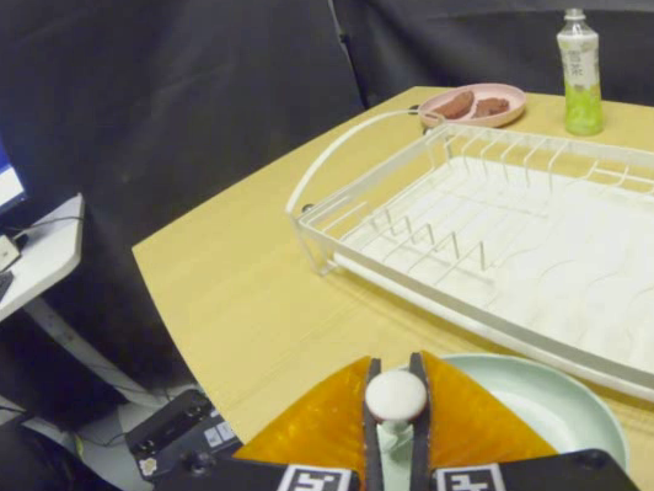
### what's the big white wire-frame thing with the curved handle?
That's a dish drying rack.

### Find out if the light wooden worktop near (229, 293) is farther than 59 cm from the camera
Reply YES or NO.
NO

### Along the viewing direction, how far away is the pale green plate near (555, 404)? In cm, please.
approximately 18.6 cm

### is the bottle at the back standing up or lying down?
It's standing upright.

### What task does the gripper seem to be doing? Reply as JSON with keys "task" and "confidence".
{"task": "handling tableware next to a dish rack", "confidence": "medium"}

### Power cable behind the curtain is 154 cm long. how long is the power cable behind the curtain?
It's 154 cm long.

